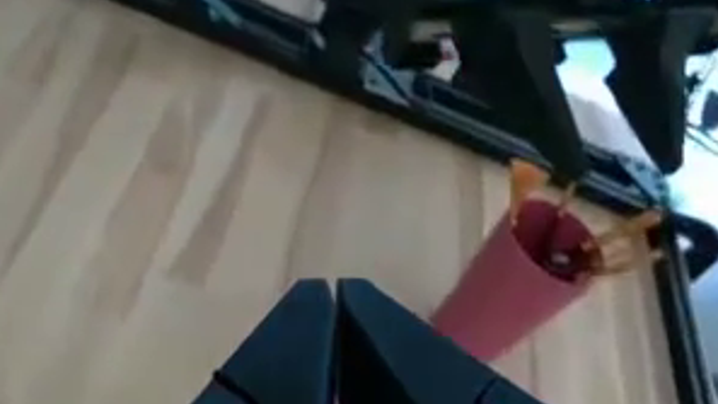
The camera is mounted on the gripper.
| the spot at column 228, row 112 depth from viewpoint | 27.5 inches. |
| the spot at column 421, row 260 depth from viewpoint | 26.7 inches. |
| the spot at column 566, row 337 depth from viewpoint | 27.2 inches. |
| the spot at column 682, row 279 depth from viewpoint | 30.9 inches. |
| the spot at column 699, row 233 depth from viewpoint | 32.4 inches. |
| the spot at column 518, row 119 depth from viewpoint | 14.7 inches. |
